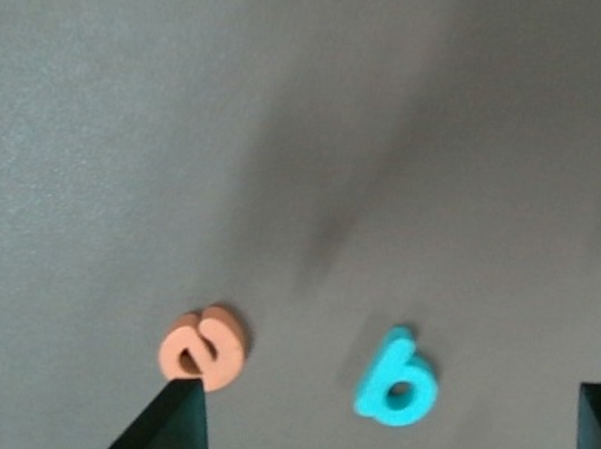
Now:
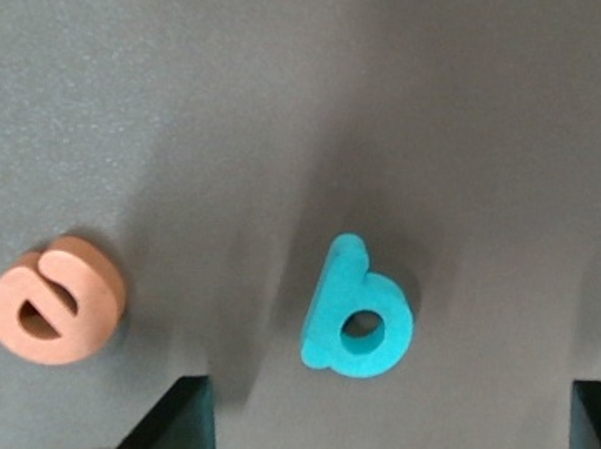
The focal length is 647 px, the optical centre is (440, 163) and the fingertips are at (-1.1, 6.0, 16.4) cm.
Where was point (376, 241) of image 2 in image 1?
[419, 333]
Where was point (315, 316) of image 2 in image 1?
[370, 381]
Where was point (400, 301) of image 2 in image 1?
[430, 377]
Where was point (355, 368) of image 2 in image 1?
[390, 419]
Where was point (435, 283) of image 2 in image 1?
[454, 366]
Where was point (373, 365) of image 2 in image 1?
[403, 418]
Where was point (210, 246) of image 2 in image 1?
[306, 320]
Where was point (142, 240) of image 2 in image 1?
[263, 313]
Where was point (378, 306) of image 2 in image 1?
[413, 379]
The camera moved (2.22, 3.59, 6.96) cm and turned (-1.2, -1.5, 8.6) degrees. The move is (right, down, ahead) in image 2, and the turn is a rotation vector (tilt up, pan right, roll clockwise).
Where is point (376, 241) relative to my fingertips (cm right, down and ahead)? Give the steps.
In image 1: (419, 333)
Lens distortion: small
With the camera's turn undone = (419, 333) rotated by (1.2, 1.5, -8.6) degrees = (460, 319)
Parallax in x = 460 − 376 = 84 px
Pixels from centre = 460 − 440 = 20 px
Depth = (focal length × move right − pixels from centre × move ahead) ÷ parallax = (647 × 2.22 − 20 × 6.96) ÷ 84 = (1436.34 − 139.2) ÷ 84 = 1297.14 ÷ 84 = 15.4 cm
Right of the camera = (x − centre x) × depth ÷ focal length = (376 − 440) × 15.4 ÷ 647 = -1.5 cm
Down from the camera = (y − centre y) × depth ÷ focal length = (241 − 163) × 15.4 ÷ 647 = 1.9 cm
Offset = (right, down, depth) − fingertips = (-1.5, 1.9, 15.4) − (-1.1, 6.0, 16.4) = (-0.4, -4.1, -1.0) cm
Between the fingers? no
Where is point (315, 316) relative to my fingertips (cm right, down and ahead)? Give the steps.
In image 1: (370, 381)
Lens distortion: small
With the camera's turn undone = (370, 381) rotated by (1.2, 1.5, -8.6) degrees = (420, 372)
Parallax in x = 420 − 315 = 105 px
Pixels from centre = 420 − 440 = -20 px
Depth = (focal length × move right − pixels from centre × move ahead) ÷ parallax = (647 × 2.22 − (-20) × 6.96) ÷ 105 = (1436.34 − (-139.2)) ÷ 105 = 1575.54 ÷ 105 = 15.0 cm
Right of the camera = (x − centre x) × depth ÷ focal length = (315 − 440) × 15.0 ÷ 647 = -2.9 cm
Down from the camera = (y − centre y) × depth ÷ focal length = (316 − 163) × 15.0 ÷ 647 = 3.5 cm
Offset = (right, down, depth) − fingertips = (-2.9, 3.5, 15.0) − (-1.1, 6.0, 16.4) = (-1.8, -2.5, -1.4) cm
Between the fingers? no
